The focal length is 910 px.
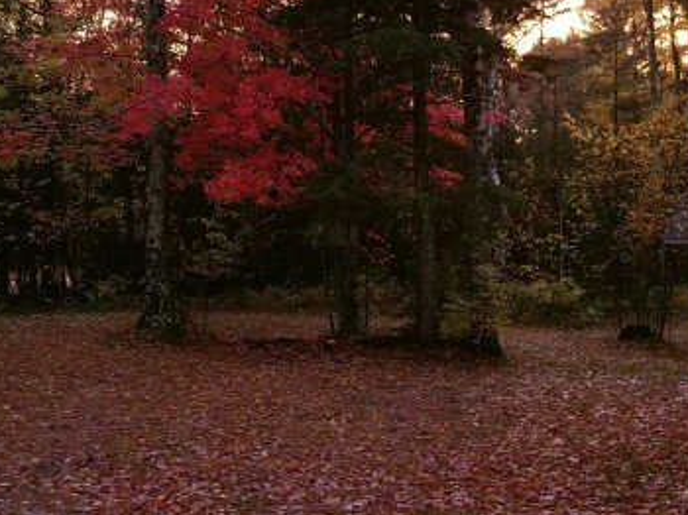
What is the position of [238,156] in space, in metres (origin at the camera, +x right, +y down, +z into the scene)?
(-1.96, -1.93, 17.08)

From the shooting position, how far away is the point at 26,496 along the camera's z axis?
871cm

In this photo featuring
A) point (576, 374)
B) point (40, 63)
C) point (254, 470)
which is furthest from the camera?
point (40, 63)

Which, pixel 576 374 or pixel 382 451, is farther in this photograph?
pixel 576 374

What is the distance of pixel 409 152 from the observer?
15895 mm

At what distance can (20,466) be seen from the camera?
31.4 ft

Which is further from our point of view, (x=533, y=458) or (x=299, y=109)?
(x=299, y=109)

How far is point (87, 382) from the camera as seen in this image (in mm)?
13610

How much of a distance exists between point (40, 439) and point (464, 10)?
9.67 metres

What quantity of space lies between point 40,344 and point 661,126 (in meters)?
16.1

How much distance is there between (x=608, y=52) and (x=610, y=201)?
32.6 ft

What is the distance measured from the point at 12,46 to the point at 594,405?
16.5 metres

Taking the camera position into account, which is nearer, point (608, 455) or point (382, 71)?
point (608, 455)

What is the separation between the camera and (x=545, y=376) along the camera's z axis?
15.1 m

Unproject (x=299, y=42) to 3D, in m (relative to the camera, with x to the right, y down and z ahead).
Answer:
(-0.79, -3.88, 16.06)

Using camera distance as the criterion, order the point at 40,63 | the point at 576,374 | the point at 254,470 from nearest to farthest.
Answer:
the point at 254,470 → the point at 576,374 → the point at 40,63

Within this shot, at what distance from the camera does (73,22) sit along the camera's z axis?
20.2 metres

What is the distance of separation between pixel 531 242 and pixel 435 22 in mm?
11969

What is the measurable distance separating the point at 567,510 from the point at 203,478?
352cm

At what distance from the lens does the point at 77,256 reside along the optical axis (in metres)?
26.9

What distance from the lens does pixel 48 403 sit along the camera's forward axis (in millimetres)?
12249

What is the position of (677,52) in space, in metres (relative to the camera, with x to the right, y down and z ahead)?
(11.98, -7.36, 31.28)

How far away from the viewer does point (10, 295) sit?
2686 centimetres
